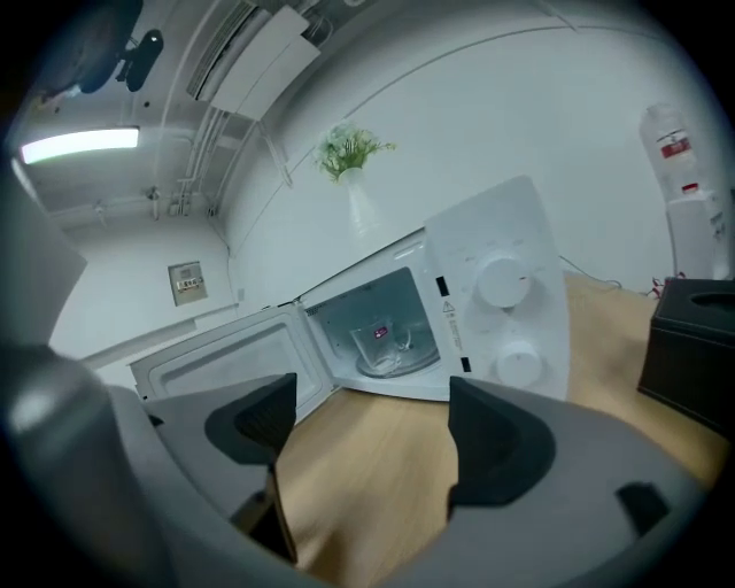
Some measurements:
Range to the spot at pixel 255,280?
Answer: 1.90 meters
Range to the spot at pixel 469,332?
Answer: 0.15 meters
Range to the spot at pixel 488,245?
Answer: 0.12 meters
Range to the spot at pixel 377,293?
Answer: 0.57 meters
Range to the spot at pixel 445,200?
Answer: 0.79 meters
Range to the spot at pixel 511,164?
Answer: 0.58 meters
